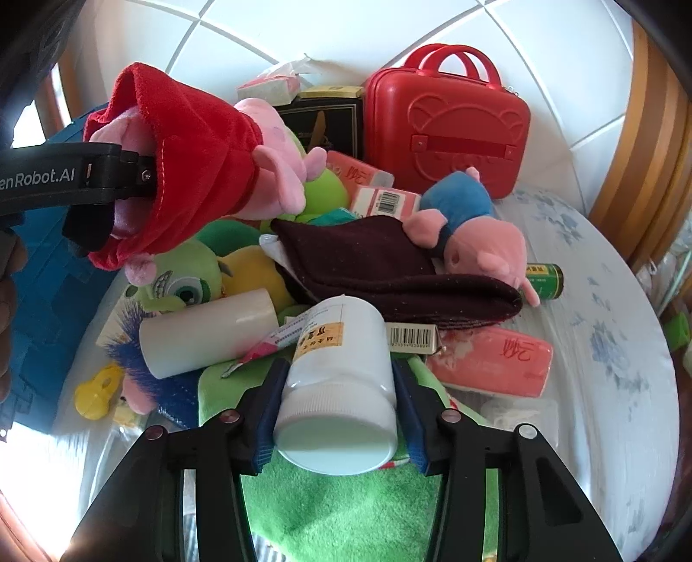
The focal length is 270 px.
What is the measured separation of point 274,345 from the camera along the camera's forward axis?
0.523 ft

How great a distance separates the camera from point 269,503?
0.092m

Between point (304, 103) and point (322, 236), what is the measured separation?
12.62 inches

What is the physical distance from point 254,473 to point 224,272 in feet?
0.539

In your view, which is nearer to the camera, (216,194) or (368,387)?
(368,387)

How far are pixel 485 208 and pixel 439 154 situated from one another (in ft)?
0.535

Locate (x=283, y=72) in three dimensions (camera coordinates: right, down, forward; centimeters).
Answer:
(-9.4, -36.9, 31.9)

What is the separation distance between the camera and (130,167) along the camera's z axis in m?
0.068

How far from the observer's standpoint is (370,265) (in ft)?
0.679

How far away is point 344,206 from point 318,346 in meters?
0.267

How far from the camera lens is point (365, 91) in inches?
13.82

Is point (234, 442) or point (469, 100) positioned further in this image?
point (469, 100)

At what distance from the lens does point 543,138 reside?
0.428 meters

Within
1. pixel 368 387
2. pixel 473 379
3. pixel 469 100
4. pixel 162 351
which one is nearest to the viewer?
pixel 368 387

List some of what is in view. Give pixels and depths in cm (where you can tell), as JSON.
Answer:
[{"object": "white cylinder", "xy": [208, 333], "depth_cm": 16.3}, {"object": "red mini suitcase", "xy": [446, 121], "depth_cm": 31.7}, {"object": "small green can", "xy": [547, 281], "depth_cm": 26.8}, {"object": "green towel", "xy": [337, 510], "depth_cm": 8.6}, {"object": "floral tablecloth", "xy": [606, 346]}, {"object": "dark brown cloth", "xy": [389, 273]}]

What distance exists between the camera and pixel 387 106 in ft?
1.025

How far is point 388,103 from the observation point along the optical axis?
0.308m

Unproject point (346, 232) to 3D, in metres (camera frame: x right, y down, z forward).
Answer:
(0.005, -0.053, 0.222)
